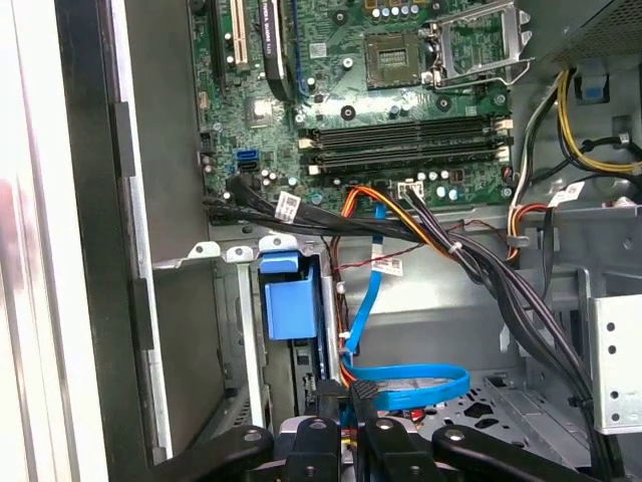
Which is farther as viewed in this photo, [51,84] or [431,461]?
[51,84]

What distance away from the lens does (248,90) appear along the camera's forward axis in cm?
31.8

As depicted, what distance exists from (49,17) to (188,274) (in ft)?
0.875

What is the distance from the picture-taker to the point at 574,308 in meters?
0.318

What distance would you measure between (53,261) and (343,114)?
0.285m

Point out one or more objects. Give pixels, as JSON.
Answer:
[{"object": "looping flat blue cable", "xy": [411, 387]}]

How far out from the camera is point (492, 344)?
0.334 m

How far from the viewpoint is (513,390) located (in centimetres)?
31.9

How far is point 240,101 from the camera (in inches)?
12.56

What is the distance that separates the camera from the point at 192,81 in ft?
1.035

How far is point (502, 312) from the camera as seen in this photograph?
0.226m

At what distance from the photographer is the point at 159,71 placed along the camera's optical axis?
248 millimetres

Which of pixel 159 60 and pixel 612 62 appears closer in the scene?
pixel 159 60

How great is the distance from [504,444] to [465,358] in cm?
25.0

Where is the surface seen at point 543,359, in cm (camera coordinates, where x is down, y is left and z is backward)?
(6.1, -11.9, -20.9)

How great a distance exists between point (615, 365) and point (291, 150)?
24.6 cm

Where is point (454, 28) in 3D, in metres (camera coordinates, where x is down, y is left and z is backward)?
(-0.169, -0.106, -0.308)

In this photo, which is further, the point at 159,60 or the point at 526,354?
the point at 526,354
